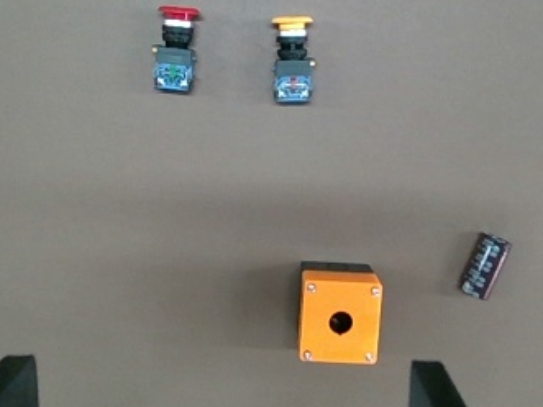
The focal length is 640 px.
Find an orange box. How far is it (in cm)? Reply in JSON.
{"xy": [342, 294], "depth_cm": 58.5}
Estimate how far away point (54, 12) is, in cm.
61.0
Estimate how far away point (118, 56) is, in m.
0.616
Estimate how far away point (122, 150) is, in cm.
62.7
